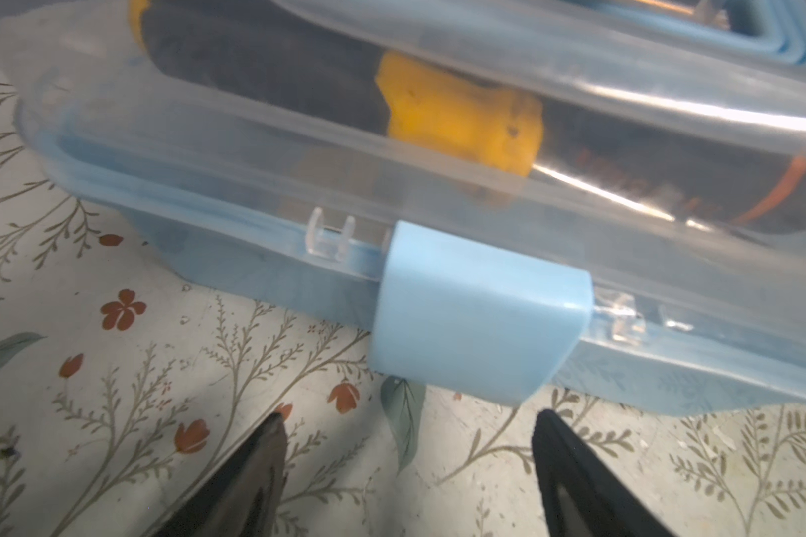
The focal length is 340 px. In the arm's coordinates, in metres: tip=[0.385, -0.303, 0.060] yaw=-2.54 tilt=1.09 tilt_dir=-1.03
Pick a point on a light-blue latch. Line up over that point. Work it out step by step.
Light-blue latch: pixel (474, 322)
Spot straight below the gripper: (393, 450)
Error right in the image ≈ 0.012 m
Error up in the image ≈ 0.017 m
Image right, in the arm's axes = (cos(yaw), sin(yaw)) = (cos(-2.54), sin(-2.54)) = (-0.824, -0.566)
Image up, in the arm's axes = (-sin(yaw), cos(yaw)) = (0.566, -0.824)
Move = error right · image right + error up · image up = 0.012 · (-0.824, -0.566) + 0.017 · (0.566, -0.824) = (0.000, -0.021) m
New position = tip + move = (0.385, -0.303) + (0.000, -0.021) = (0.385, -0.324) m
Length of the move = √(0.000² + (-0.021)²) = 0.021 m
Lined up already (within 0.02 m)? 0.021 ≥ 0.02, so no
